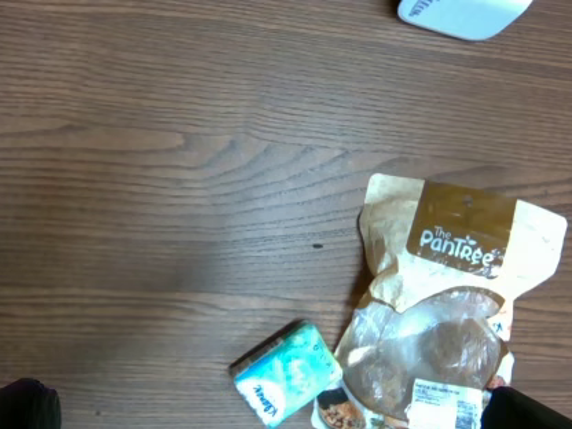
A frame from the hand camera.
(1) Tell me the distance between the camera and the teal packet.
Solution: Approximately 13.5 inches.
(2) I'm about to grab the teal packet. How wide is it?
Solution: 2.9 inches
